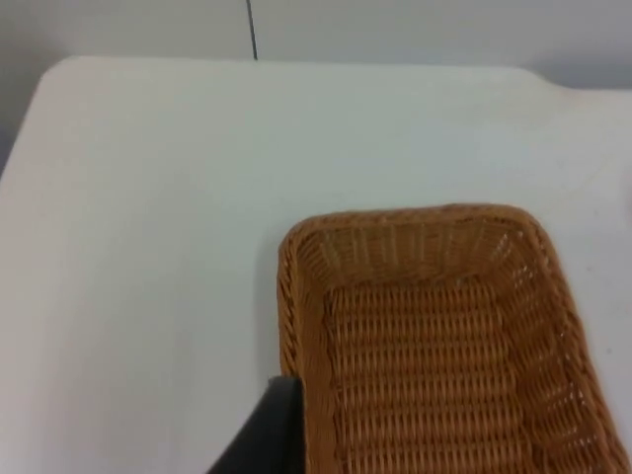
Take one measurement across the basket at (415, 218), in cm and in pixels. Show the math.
Actual span ≈ 19.8 cm
Opposite edges: (279, 339), (585, 339)
Apparent span = 585 − 279 = 306 px
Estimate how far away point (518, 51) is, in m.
0.619
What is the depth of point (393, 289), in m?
0.480
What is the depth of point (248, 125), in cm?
57.8
